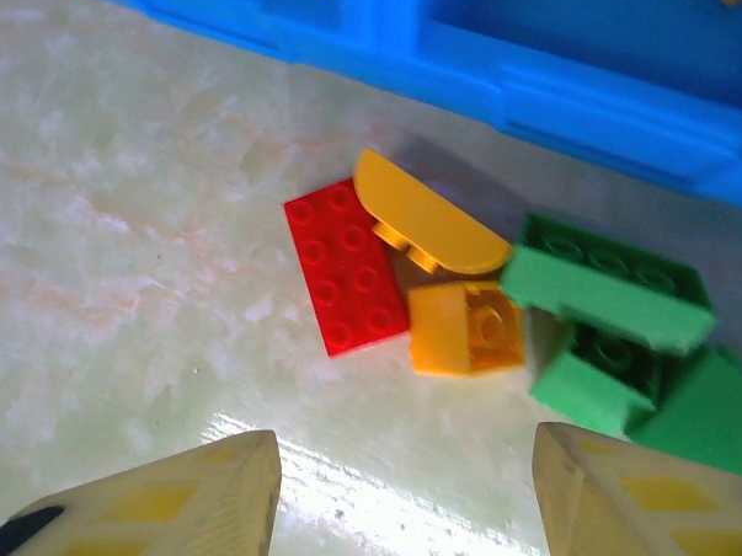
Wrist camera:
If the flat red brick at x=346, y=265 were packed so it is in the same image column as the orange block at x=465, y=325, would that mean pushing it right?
yes

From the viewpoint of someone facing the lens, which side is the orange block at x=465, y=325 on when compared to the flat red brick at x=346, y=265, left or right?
left

